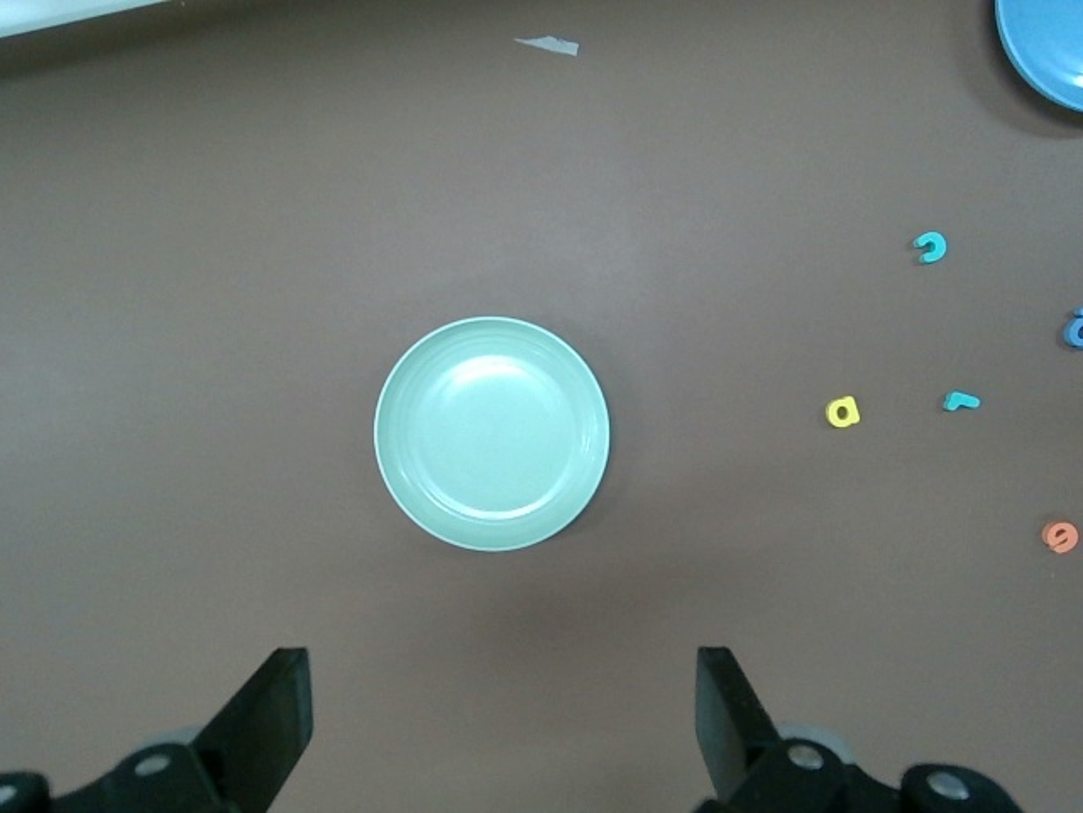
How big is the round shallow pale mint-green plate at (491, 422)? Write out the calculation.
Real span ≈ 19.6 cm
Edge pixels: (374, 433), (608, 433)
Span in the image = 608 − 374 = 234 px
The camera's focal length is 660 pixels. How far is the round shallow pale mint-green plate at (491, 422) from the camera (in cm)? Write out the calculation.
Distance = focal length × real span / span in the image = 660 × 19.6 / 234 = 55.3 cm
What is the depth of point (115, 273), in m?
0.573
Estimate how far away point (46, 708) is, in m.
0.602
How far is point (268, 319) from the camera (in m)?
0.572
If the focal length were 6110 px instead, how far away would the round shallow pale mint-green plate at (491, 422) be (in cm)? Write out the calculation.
Distance = focal length × real span / span in the image = 6110 × 19.6 / 234 = 511.8 cm
